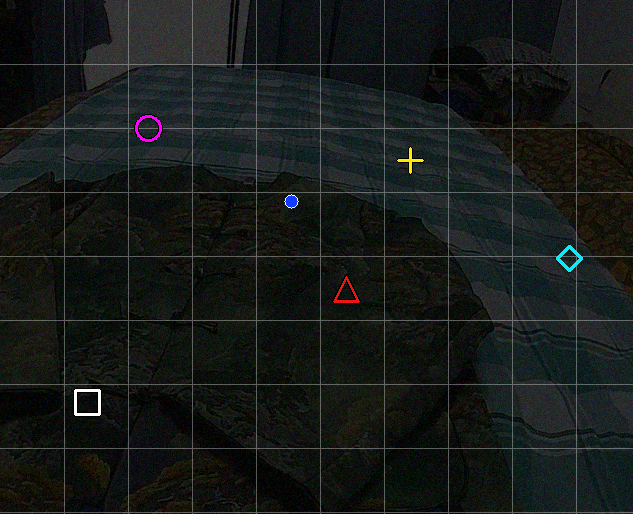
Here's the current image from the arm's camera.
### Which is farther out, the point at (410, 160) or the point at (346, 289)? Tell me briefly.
Farther: the point at (410, 160)

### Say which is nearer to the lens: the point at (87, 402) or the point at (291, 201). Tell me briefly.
The point at (87, 402), it seems.

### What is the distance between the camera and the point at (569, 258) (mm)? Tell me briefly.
783 mm, roughly.

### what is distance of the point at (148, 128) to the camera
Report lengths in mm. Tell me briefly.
Somewhere near 971 mm.

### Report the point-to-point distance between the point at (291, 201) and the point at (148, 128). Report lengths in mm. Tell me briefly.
Around 518 mm.

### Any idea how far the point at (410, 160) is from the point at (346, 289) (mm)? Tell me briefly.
Around 715 mm.

